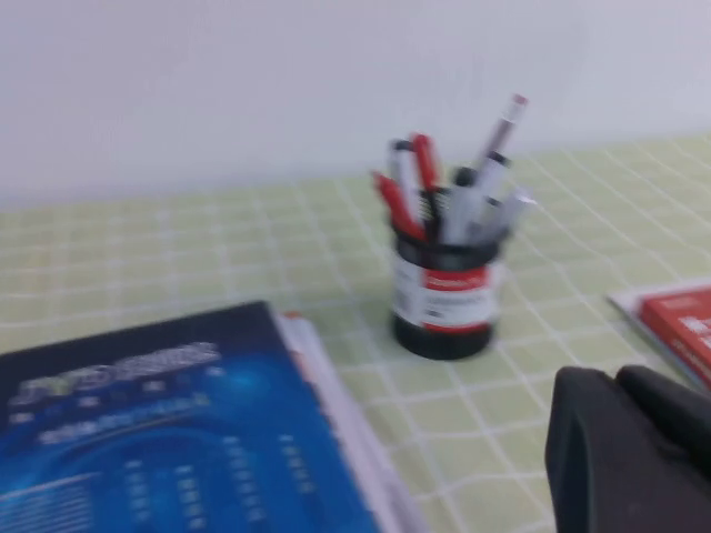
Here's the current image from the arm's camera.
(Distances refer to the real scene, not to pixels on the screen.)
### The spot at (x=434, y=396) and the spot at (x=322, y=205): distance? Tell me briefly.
Approximately 29.4 cm.

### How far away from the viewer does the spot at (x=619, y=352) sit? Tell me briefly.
Maybe 50.4 cm.

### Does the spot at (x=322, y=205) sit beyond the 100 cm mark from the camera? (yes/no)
no

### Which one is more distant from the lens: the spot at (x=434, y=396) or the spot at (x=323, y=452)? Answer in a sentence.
My answer is the spot at (x=434, y=396).

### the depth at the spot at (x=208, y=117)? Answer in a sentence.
The depth is 70.3 cm.

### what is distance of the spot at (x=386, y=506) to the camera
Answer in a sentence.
I'd say 35.2 cm.

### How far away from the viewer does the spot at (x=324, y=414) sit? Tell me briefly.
Roughly 39.6 cm from the viewpoint.

